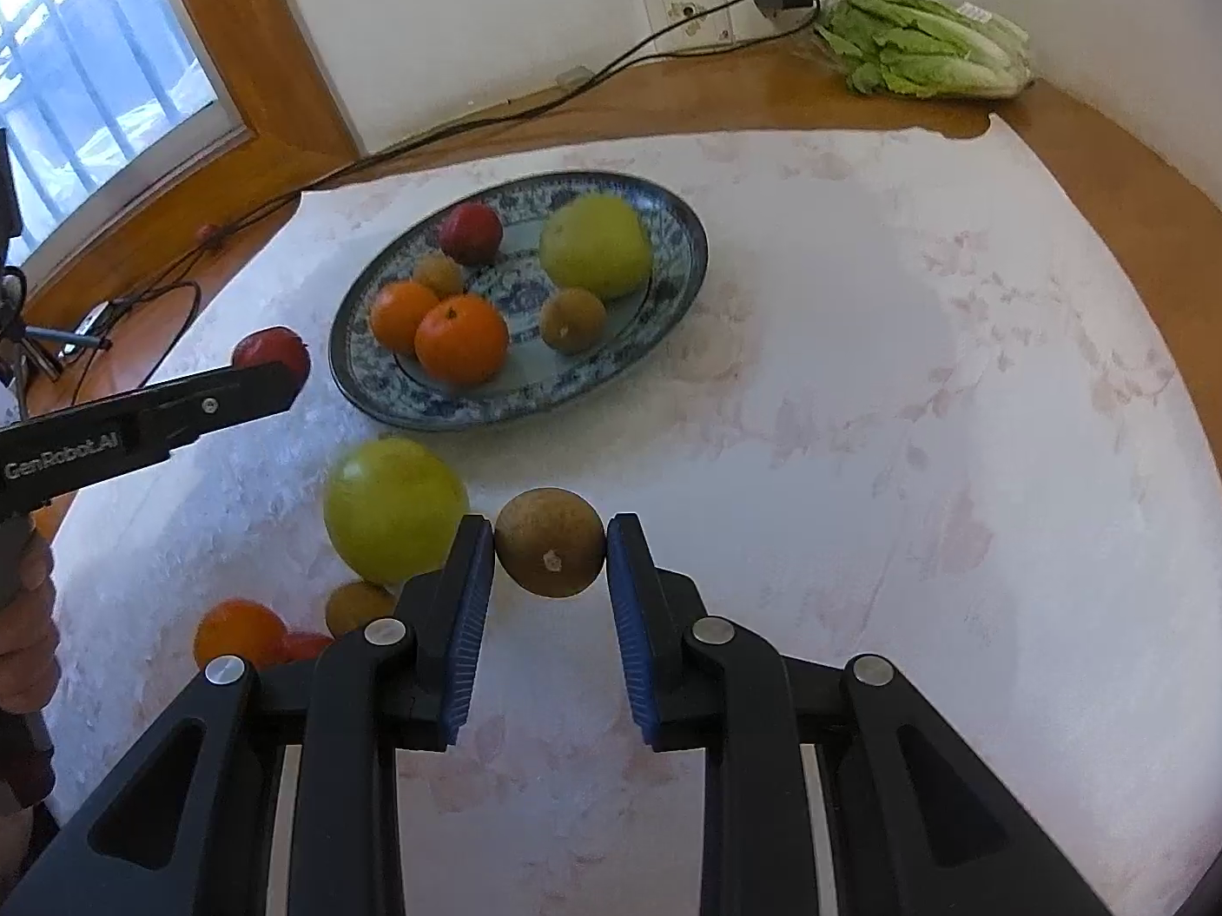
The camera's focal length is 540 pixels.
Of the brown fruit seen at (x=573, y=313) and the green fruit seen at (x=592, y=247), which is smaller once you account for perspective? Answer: brown fruit
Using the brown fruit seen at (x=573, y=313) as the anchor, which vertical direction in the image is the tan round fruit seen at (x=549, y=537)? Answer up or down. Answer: down
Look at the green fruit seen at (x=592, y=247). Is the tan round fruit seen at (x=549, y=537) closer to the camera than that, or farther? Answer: closer
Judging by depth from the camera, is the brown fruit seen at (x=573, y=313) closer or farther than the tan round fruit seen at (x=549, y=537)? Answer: farther
